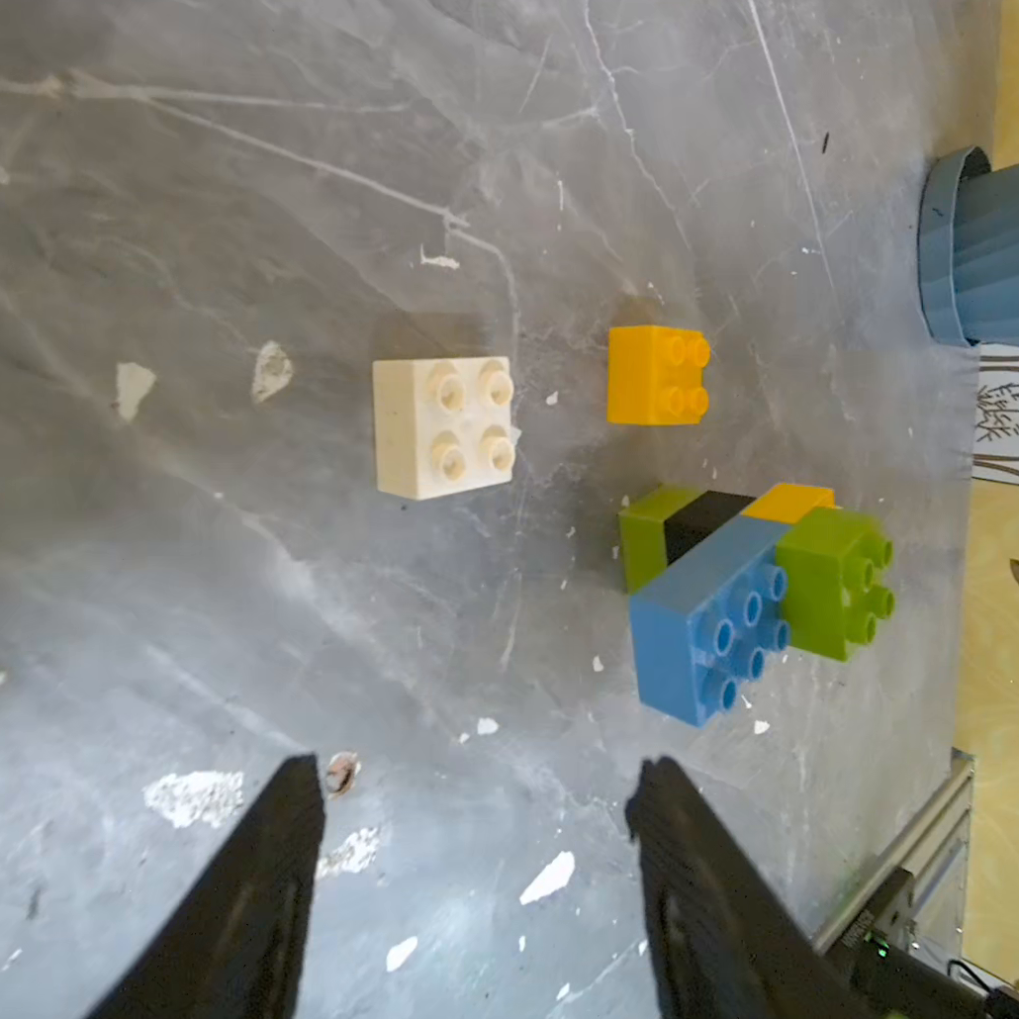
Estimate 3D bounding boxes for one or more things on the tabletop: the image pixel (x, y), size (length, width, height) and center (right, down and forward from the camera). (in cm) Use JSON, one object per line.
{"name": "white toy block", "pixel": [443, 427], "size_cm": [3.1, 3.0, 2.3], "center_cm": [-1.8, -2.2, 16.9]}

